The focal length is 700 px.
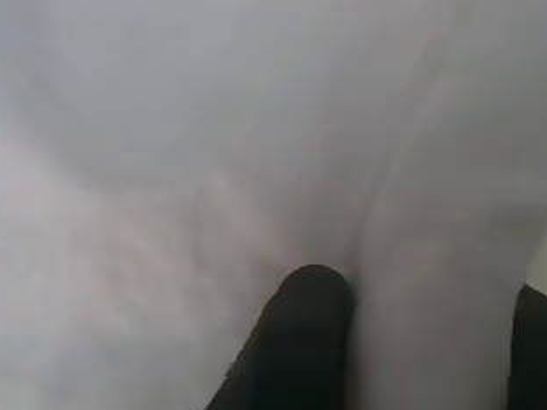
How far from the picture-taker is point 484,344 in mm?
67

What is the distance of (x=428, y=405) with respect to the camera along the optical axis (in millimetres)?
65

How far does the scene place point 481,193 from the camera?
76 mm

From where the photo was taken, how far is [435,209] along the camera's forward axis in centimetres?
7.8

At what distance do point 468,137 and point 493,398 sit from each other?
0.031 metres

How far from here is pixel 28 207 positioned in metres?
0.096

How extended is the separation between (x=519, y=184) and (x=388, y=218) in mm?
16

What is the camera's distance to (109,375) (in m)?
0.093

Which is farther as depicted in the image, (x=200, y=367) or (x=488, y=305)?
(x=200, y=367)

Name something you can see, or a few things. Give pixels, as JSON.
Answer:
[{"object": "fabric", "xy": [221, 81]}]

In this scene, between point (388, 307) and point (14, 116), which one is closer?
point (388, 307)

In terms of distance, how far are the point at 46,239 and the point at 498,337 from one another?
0.061 metres

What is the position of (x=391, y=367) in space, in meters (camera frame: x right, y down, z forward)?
(0.012, 0.017, 0.069)

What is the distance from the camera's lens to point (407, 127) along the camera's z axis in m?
0.084

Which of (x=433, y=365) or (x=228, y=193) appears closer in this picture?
(x=433, y=365)

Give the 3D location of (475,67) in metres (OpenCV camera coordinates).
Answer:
(0.024, -0.016, 0.080)

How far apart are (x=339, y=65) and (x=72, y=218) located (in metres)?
0.041

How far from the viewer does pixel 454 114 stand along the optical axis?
81mm
